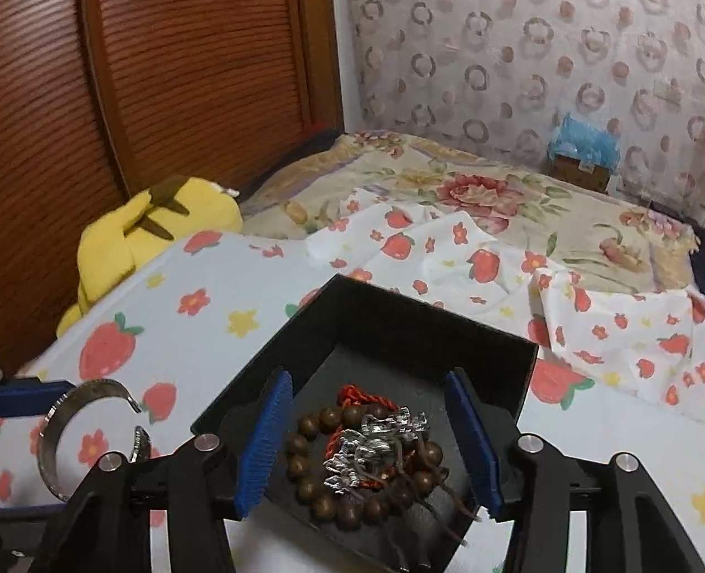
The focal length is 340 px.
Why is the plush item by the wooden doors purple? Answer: It's actually yellow, with dark markings.
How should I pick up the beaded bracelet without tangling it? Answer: Lift it gently by one bead.
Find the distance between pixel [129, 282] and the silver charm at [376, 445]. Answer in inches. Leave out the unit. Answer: 13.2
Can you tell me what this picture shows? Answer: A gripper is held over an open black box of beaded and silver jewelry on a bed with strawberry-print bedding, with a yellow plush item and a patterned wall behind.
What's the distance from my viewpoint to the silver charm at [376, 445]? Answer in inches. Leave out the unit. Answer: 6.7
